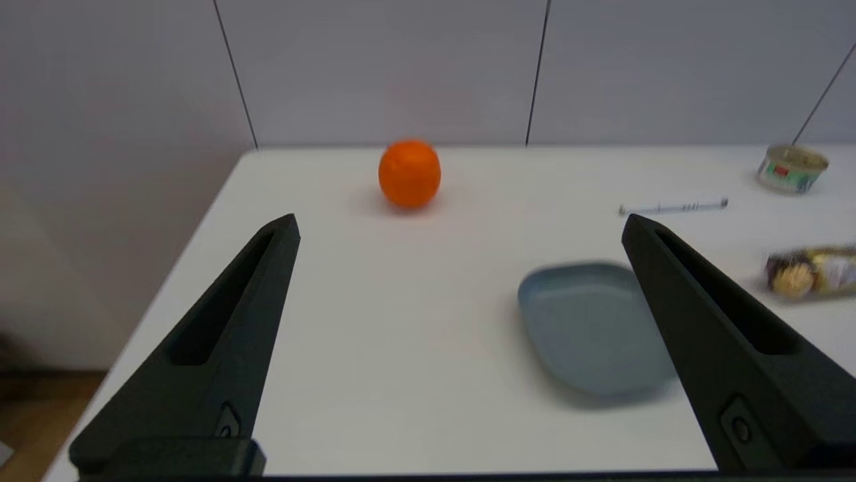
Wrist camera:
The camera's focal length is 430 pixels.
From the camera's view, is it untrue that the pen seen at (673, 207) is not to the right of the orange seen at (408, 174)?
yes
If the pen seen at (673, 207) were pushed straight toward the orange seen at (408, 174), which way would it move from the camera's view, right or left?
left
